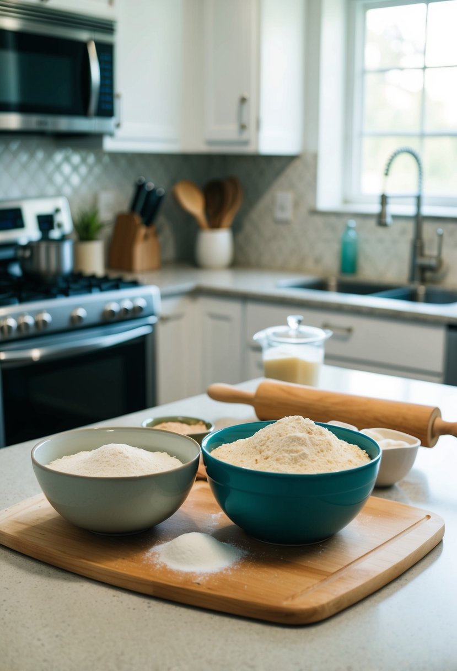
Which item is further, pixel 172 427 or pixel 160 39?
pixel 160 39

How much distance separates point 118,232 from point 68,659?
2969mm

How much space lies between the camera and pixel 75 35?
2.85 metres

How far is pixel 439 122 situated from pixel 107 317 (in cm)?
171

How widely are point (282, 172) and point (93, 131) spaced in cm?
110

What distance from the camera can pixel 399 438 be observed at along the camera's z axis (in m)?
1.21

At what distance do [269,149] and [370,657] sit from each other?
2957 millimetres

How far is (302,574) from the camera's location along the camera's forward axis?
0.86m

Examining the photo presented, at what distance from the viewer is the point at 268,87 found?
339 cm

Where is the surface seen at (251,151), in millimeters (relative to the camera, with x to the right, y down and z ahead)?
(103, -816, 3424)

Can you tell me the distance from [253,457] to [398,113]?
291cm

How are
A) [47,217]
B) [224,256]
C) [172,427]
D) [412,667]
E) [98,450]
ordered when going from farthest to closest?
[224,256]
[47,217]
[172,427]
[98,450]
[412,667]

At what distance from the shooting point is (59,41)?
279 cm

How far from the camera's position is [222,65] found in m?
3.46

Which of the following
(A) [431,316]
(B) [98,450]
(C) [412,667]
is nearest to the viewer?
(C) [412,667]

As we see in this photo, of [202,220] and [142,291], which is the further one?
[202,220]

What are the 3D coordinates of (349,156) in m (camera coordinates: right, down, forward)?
(0.58, -0.86, 3.73)

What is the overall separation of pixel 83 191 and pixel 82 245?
1.01 feet

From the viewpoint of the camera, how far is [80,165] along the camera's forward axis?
347 centimetres

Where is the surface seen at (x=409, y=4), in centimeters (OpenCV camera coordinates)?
(79, -145, 338)

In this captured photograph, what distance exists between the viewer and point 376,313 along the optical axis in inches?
109

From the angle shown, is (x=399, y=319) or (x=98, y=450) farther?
(x=399, y=319)

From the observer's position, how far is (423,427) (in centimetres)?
124
